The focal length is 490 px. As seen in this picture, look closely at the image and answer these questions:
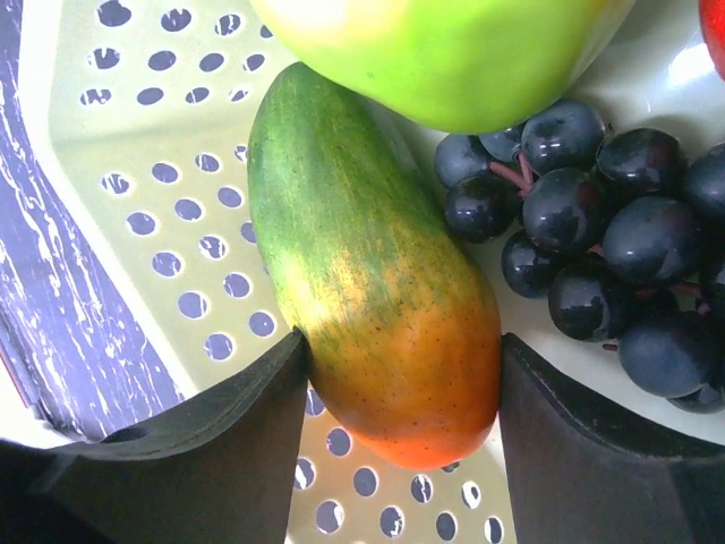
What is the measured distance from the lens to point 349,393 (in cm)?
11.4

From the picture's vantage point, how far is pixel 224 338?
151mm

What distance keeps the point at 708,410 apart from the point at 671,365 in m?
0.021

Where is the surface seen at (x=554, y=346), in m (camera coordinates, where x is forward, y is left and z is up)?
(0.148, -0.060, -0.023)

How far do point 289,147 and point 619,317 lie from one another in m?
0.090

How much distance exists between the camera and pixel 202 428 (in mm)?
77

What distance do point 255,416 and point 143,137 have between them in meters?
0.110

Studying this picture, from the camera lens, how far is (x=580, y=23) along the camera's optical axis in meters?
0.079

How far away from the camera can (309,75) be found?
13.7cm

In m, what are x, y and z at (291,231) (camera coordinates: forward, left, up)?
(0.128, 0.018, 0.010)

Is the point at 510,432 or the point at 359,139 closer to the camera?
the point at 510,432

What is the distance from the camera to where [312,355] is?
0.415 ft

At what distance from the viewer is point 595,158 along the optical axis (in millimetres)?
106

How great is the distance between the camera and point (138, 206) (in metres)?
0.153

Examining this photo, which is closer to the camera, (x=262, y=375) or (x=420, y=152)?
(x=262, y=375)

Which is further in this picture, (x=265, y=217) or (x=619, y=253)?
(x=265, y=217)

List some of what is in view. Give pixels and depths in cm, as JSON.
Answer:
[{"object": "green-and-orange fruit", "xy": [382, 273], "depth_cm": 11.8}, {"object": "green fruit", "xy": [451, 47], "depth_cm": 8.0}]
